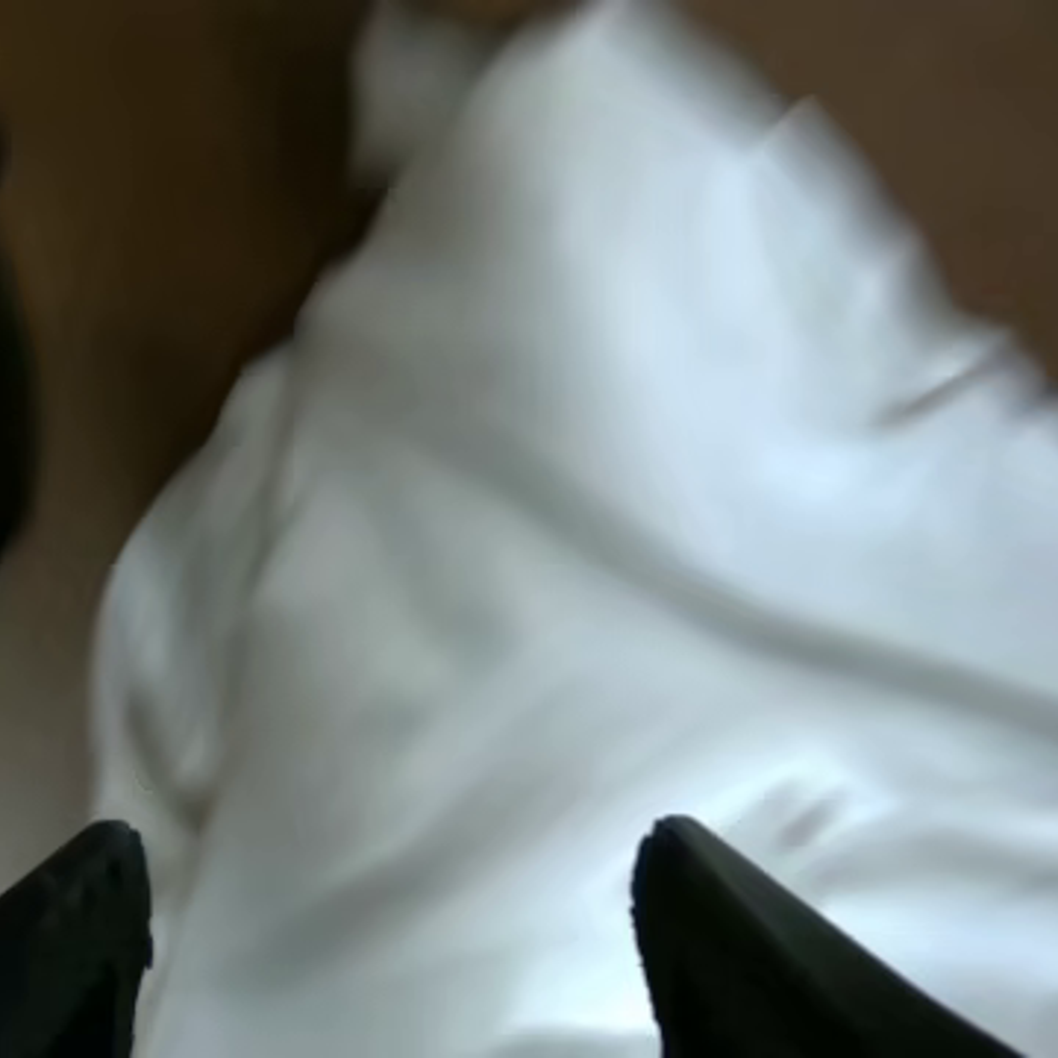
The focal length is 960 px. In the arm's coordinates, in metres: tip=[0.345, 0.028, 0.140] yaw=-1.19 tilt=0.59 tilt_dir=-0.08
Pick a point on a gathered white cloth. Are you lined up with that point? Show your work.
Gathered white cloth: pixel (653, 533)
Where the gripper would land: (215, 704)
Gap right in the picture ≈ 0.124 m
Gap up in the picture ≈ 0.046 m
Picture right, in the arm's axes = (cos(yaw), sin(yaw)) = (cos(-1.19), sin(-1.19)) = (0.372, -0.928)
Picture up, in the arm's axes = (-sin(yaw), cos(yaw)) = (0.928, 0.372)
Move = gap right * picture right + gap up * picture up = 0.124 * (0.372, -0.928) + 0.046 * (0.928, 0.372) = (0.089, -0.098) m
Goal = tip + move = (0.345, 0.028) + (0.089, -0.098) = (0.434, -0.070) m
Length of the move = sqrt(0.089^2 + (-0.098)^2) = 0.132 m
Lined up (within 0.02 m)? 0.132 >= 0.02, so no
